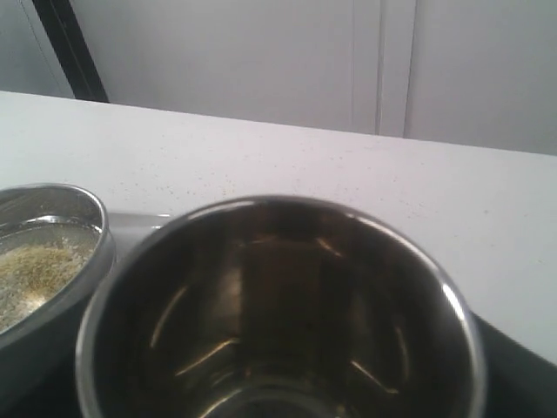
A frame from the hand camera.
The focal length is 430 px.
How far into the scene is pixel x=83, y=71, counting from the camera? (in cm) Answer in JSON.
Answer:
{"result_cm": 122.9}
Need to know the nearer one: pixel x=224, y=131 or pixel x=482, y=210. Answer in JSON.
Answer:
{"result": "pixel x=482, y=210"}
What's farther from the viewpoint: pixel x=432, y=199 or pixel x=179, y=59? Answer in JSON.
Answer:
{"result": "pixel x=179, y=59"}
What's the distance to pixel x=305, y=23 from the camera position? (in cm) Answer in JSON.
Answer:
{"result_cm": 93.7}
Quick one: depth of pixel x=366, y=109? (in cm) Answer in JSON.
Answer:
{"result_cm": 101.7}
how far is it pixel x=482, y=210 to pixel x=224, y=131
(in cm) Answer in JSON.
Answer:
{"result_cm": 33.6}
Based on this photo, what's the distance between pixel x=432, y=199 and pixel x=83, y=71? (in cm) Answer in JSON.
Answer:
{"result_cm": 112.1}
